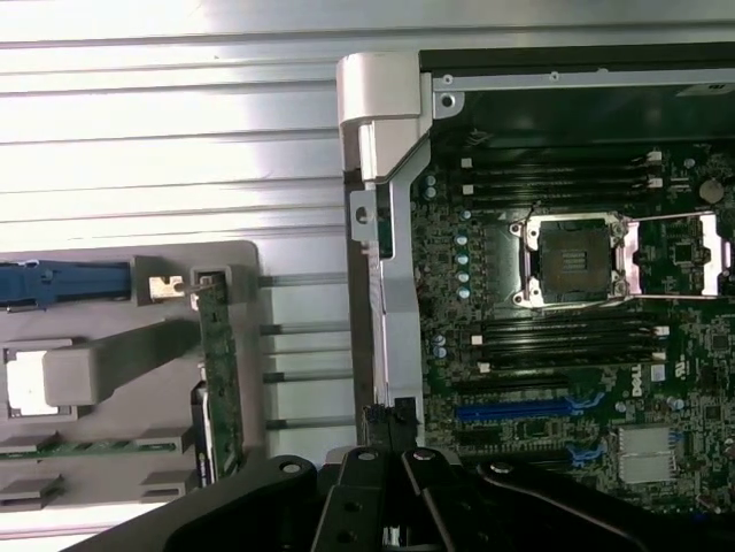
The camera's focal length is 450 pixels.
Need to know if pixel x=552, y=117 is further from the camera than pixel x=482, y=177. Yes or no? No.
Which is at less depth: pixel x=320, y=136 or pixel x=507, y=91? Pixel x=507, y=91.
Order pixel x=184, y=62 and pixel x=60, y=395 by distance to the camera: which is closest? Pixel x=60, y=395.
